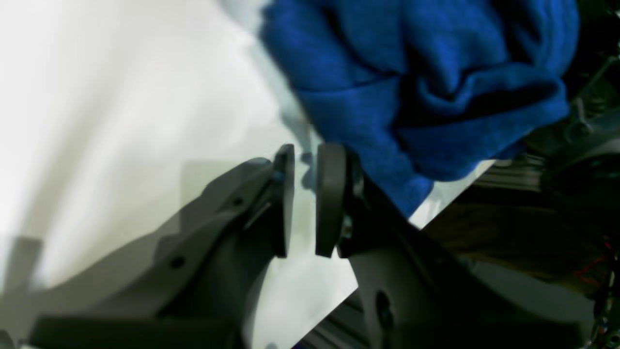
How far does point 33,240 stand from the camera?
0.07m

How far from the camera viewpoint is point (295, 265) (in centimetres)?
14.0

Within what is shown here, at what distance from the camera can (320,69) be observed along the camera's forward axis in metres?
0.12

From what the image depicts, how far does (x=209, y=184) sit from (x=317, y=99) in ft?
0.21

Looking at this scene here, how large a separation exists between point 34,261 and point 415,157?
167mm

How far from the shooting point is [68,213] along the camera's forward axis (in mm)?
80

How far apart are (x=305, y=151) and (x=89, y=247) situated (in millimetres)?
94

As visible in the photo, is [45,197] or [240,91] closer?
[45,197]

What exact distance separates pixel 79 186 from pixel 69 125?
0.74 inches

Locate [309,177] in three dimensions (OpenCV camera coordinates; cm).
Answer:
(-0.3, 0.0, 14.2)

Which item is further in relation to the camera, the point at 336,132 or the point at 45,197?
the point at 336,132

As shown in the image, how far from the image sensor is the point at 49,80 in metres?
0.07

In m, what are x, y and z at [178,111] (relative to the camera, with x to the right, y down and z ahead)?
(-0.051, -0.024, 0.097)

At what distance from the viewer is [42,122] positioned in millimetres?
74

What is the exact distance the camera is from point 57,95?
2.98 inches

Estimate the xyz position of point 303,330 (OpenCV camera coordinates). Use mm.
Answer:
(-6, 86, 148)

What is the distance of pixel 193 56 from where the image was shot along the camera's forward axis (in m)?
0.10

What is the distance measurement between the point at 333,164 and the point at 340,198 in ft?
0.04

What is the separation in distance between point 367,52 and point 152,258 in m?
0.13

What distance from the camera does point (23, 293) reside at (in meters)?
0.07

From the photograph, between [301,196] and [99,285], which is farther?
[301,196]
